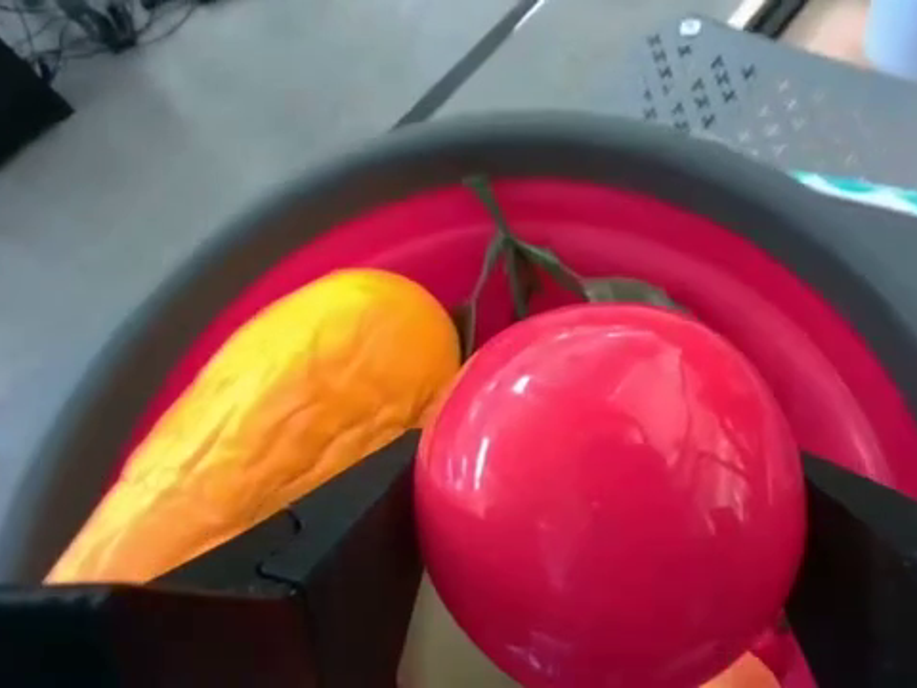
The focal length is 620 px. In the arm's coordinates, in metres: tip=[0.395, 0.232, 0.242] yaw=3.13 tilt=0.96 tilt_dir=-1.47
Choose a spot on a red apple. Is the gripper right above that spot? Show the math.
Red apple: at (610, 507)
Going straight down, the gripper lands at: (591, 457)
Offset right in the picture ≈ 0.004 m
Offset up in the picture ≈ -0.021 m
Picture right, in the arm's axes = (cos(yaw), sin(yaw)) = (cos(3.13), sin(3.13)) = (-1.000, 0.012)
Picture up, in the arm's axes = (-sin(yaw), cos(yaw)) = (-0.012, -1.000)
Move = offset right * picture right + offset up * picture up = 0.004 * (-1.000, 0.012) + (-0.021) * (-0.012, -1.000) = (-0.004, 0.021) m
Target = tip + move = (0.395, 0.232) + (-0.004, 0.021) = (0.391, 0.253) m
Distance to move = sqrt((-0.004)^2 + 0.021^2) = 0.021 m
Lined up (within 0.02 m)? 0.021 >= 0.02, so no
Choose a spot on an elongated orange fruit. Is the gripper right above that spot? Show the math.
Elongated orange fruit: at (281, 430)
Going straight down, the gripper lands at: (591, 457)
Offset right in the picture ≈ -0.065 m
Offset up in the picture ≈ 0.013 m
Picture right, in the arm's axes = (cos(yaw), sin(yaw)) = (cos(3.13), sin(3.13)) = (-1.000, 0.012)
Picture up, in the arm's axes = (-sin(yaw), cos(yaw)) = (-0.012, -1.000)
Move = offset right * picture right + offset up * picture up = -0.065 * (-1.000, 0.012) + 0.013 * (-0.012, -1.000) = (0.065, -0.014) m
Target = tip + move = (0.395, 0.232) + (0.065, -0.014) = (0.460, 0.218) m
Distance to move = sqrt(0.065^2 + (-0.014)^2) = 0.066 m
Lined up (within 0.02 m)? 0.066 >= 0.02, so no
